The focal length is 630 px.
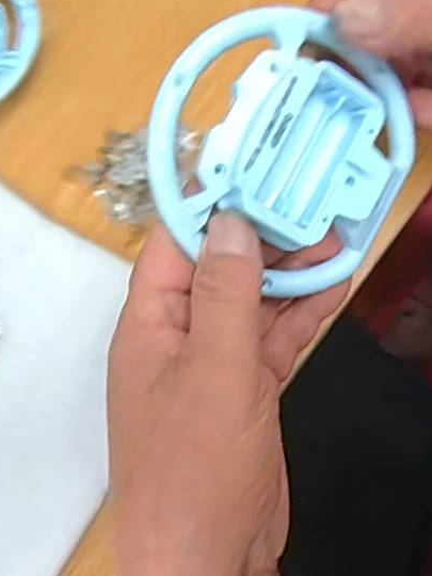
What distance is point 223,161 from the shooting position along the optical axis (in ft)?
0.712

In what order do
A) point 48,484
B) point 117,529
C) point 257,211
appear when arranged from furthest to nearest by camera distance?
point 48,484 → point 257,211 → point 117,529

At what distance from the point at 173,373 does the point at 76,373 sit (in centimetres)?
12.0

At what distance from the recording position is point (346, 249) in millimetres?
245

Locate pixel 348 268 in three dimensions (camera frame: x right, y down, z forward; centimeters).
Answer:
(5.1, -0.8, 24.5)

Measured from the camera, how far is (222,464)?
0.184 m

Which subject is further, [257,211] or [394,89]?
[394,89]

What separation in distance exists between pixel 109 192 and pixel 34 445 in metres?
0.127

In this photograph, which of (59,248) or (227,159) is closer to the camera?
(227,159)

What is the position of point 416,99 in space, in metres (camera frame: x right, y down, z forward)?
(0.081, -0.076, 0.252)

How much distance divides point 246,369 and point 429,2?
14.1cm

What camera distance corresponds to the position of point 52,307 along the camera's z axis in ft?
1.016

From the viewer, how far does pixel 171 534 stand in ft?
0.600

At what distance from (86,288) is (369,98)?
16.2 centimetres

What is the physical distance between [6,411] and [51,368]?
0.091ft

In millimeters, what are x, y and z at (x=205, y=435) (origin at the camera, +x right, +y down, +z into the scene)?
(-3, 42, 186)

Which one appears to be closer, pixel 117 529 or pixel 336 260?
pixel 117 529

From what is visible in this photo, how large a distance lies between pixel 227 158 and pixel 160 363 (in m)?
0.073

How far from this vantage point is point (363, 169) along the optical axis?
225mm

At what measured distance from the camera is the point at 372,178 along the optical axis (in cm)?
22.6

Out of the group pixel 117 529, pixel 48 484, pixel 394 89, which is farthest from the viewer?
pixel 48 484

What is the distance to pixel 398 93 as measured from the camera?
0.789 ft

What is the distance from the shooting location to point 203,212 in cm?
22.2
